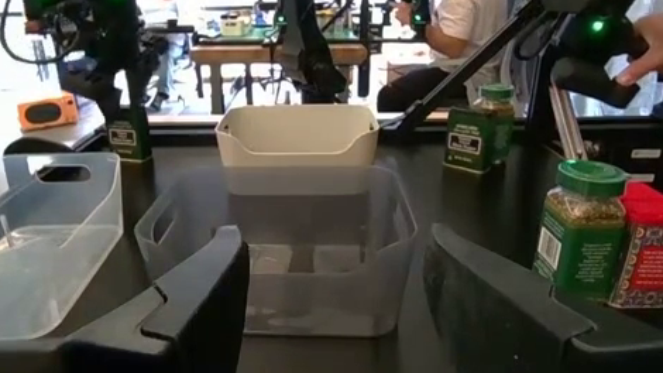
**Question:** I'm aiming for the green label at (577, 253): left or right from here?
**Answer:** right

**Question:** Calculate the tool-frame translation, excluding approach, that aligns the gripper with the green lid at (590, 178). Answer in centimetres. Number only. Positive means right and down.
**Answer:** [21.9, 6.8]

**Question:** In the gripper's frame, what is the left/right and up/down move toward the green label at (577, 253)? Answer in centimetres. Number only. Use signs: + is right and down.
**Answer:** [21.7, 12.9]

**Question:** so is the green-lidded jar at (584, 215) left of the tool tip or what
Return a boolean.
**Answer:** false

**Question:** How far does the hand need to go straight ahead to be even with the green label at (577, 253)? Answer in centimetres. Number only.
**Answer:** 22.1

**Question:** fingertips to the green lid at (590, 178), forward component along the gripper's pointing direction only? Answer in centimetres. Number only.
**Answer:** 23.0

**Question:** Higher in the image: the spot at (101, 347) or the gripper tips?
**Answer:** the gripper tips

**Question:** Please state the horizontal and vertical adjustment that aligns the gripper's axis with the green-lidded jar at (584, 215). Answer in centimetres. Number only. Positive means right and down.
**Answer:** [21.7, 9.6]

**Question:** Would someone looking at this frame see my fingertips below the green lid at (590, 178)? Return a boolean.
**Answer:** true

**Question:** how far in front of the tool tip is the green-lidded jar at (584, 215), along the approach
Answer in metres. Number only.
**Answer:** 0.223

